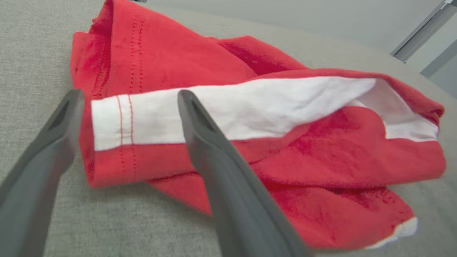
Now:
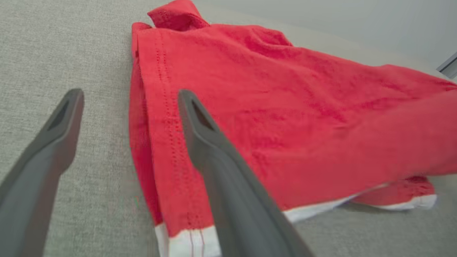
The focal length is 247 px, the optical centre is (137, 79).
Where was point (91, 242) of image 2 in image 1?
out of view
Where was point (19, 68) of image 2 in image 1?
out of view
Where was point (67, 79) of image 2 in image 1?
out of view
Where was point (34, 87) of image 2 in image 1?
out of view
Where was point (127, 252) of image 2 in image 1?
out of view
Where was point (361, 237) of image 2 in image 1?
out of view
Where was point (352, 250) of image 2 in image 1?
out of view
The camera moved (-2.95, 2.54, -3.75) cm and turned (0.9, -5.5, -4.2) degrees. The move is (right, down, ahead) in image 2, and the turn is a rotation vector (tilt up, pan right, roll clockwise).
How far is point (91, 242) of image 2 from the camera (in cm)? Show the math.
In image 1: out of view, so can't triangulate
Estimated depth ≈ 12.2 cm
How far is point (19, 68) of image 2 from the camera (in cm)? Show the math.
In image 1: out of view, so can't triangulate
Estimated depth ≈ 19.1 cm
